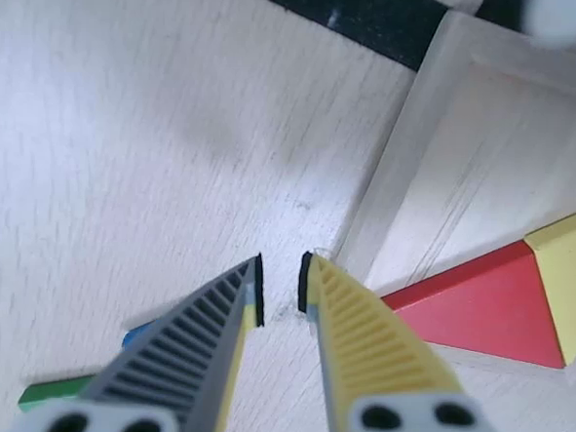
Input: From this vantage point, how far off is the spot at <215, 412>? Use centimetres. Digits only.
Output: 8.5
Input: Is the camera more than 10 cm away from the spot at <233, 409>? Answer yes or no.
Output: yes
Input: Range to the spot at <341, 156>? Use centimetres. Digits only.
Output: 13.9
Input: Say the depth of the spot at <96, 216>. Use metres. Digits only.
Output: 0.143
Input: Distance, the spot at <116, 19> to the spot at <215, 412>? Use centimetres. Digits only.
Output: 9.7
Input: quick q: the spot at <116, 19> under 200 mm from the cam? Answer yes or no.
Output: yes
